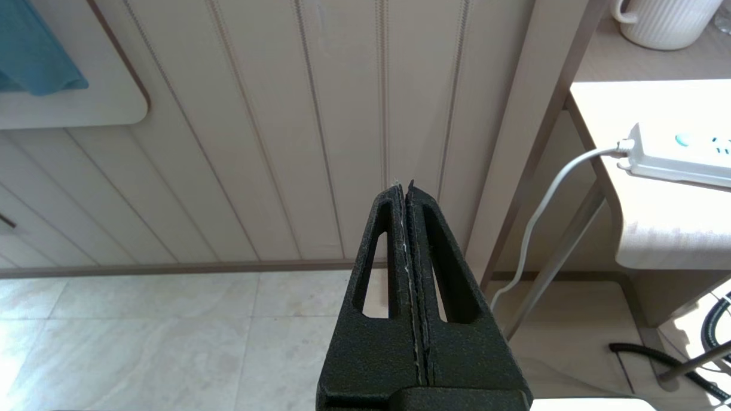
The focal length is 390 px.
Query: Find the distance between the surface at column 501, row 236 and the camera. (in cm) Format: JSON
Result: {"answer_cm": 72.1}
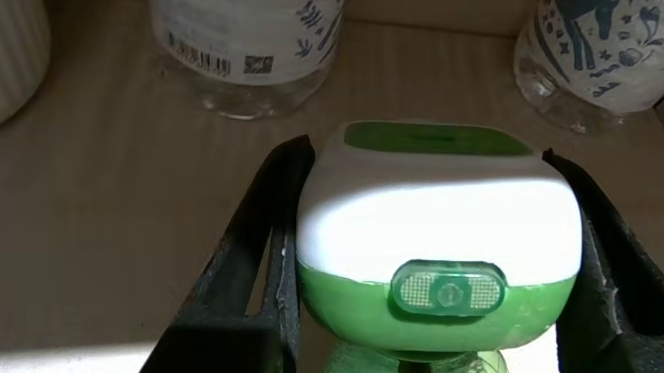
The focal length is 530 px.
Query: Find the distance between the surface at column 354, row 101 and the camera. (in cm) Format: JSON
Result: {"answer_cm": 23.6}
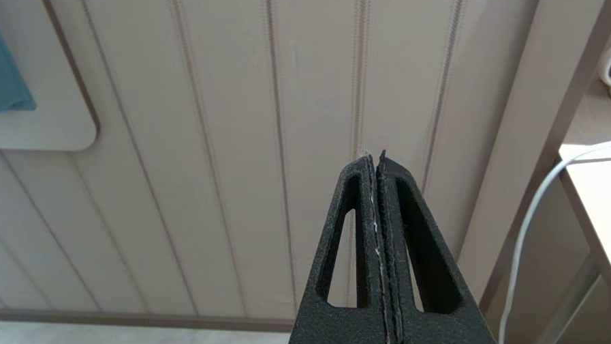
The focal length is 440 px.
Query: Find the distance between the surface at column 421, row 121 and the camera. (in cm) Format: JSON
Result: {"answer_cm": 59.3}
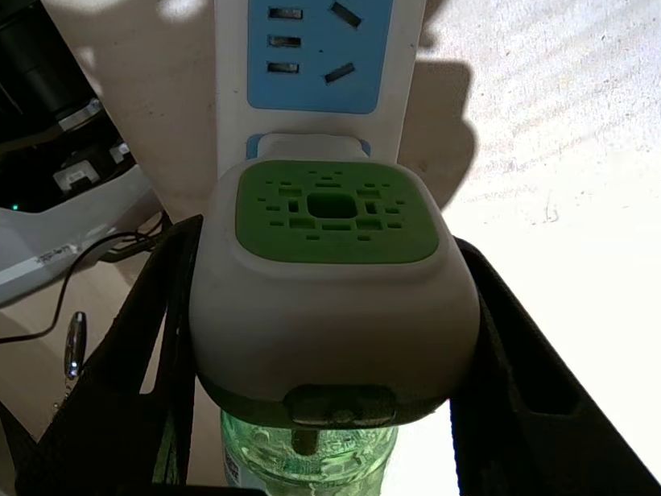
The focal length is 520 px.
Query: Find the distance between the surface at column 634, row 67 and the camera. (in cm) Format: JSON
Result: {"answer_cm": 17.7}
